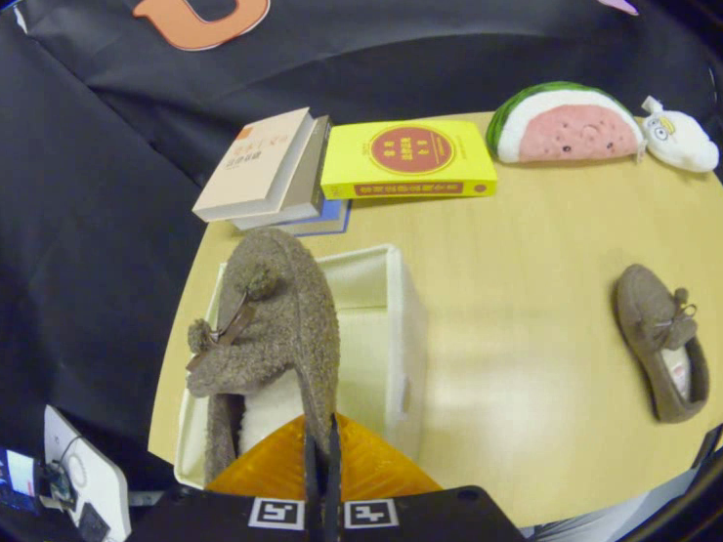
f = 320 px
How much distance lies between the table @ <539, 242> and the point at <221, 152>, point to point?
(A) 52.6 cm
(B) 87.6 cm

(B) 87.6 cm

How much distance lies between the point at <92, 227> and the point at <199, 127>, point to point?
(A) 299.5 cm
(B) 162.2 cm
(C) 87.9 cm
(D) 47.6 cm

(D) 47.6 cm

How much distance lies between the point at <110, 130> and the point at <358, 205>, point to point?
(A) 54.1 cm
(B) 22.8 cm
(C) 83.4 cm
(D) 35.1 cm

(C) 83.4 cm

How much distance lies between the point at <382, 77> and the point at <352, 72>, point to point?
(A) 1.8 cm
(B) 2.8 cm
(C) 4.5 cm
(D) 7.2 cm

(D) 7.2 cm

How far from the camera would you say the table @ <539, 242> is?
(A) 39.3 cm
(B) 25.6 cm
(C) 16.7 cm

(A) 39.3 cm

